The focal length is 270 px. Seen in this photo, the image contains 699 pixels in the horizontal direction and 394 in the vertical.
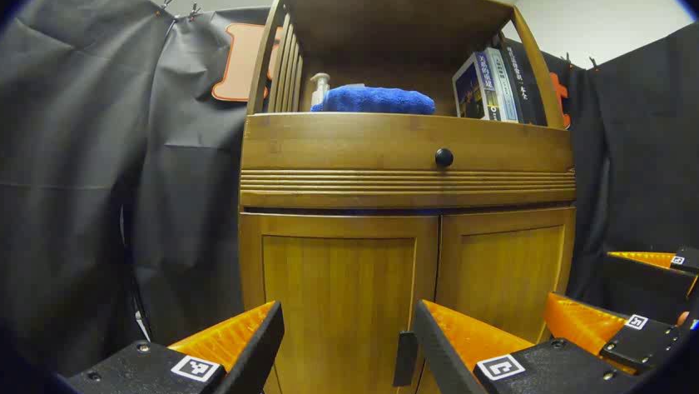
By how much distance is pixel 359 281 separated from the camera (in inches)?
13.45

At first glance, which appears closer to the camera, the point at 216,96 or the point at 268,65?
the point at 268,65

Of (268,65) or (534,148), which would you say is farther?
(268,65)

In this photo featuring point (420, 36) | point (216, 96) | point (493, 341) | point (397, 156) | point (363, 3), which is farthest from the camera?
point (216, 96)

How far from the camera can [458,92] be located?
61.2 centimetres

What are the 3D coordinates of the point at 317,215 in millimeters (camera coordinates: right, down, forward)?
(-41, 27, 343)

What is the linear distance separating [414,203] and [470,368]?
276 mm

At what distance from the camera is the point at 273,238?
0.337 metres

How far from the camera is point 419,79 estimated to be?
0.732 metres

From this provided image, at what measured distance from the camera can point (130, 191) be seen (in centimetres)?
49.9

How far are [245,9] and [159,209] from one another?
0.873 m

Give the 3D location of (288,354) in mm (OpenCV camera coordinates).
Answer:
(-95, 284, 345)

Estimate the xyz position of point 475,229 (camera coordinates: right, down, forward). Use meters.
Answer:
(0.177, 0.054, 0.343)

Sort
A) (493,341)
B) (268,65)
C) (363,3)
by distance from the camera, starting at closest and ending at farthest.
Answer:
(493,341) < (268,65) < (363,3)

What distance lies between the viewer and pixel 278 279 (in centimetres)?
34.0

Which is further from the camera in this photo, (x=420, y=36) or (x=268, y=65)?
(x=420, y=36)

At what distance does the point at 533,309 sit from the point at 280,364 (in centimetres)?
44.7

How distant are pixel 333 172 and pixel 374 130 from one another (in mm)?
84

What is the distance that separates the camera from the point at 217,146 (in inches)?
26.22

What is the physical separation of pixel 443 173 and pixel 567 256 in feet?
1.011

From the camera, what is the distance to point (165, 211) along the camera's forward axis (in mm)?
574

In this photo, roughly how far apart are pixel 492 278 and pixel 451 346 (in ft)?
1.036

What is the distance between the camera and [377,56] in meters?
0.720
